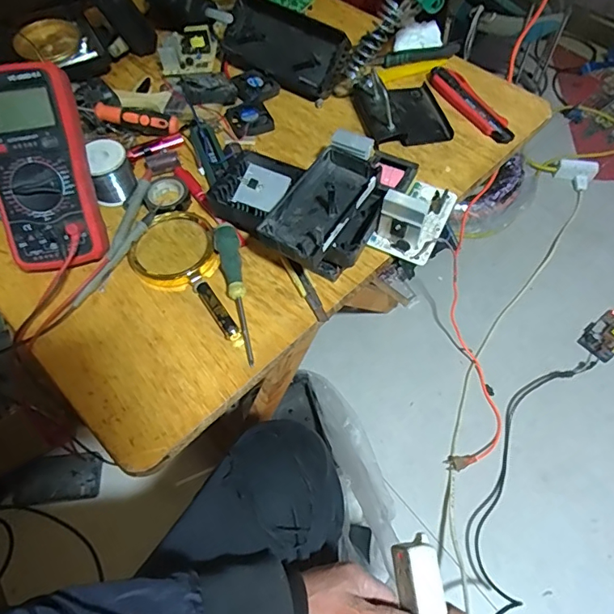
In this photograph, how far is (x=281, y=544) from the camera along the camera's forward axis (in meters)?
0.465

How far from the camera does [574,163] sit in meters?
1.258

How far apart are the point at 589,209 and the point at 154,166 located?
1.117 metres

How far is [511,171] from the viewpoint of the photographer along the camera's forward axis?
1.195 meters

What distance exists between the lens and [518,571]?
0.819 meters

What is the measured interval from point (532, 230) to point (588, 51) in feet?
2.613

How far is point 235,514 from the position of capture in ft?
1.535

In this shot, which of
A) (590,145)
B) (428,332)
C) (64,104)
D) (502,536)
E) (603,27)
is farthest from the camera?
(603,27)

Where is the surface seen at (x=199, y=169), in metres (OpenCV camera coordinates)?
(-0.126, -0.161, 0.556)

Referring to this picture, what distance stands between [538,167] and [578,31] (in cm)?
59.9

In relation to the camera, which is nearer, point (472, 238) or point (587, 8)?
point (472, 238)

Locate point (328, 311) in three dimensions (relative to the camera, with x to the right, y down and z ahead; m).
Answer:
(0.021, 0.005, 0.470)

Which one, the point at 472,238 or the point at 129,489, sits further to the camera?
the point at 472,238

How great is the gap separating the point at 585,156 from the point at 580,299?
0.464m

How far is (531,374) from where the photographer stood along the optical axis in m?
0.993

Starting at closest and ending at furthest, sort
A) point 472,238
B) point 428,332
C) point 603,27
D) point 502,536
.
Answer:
point 502,536
point 428,332
point 472,238
point 603,27

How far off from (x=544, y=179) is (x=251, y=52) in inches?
36.16

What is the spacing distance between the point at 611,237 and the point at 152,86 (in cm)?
111.0

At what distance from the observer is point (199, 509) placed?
480mm

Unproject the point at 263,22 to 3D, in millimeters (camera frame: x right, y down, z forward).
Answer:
(-58, -382, 637)

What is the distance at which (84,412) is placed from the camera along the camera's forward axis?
1.369 ft

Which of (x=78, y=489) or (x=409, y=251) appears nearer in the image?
(x=409, y=251)

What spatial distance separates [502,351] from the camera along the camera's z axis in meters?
1.026
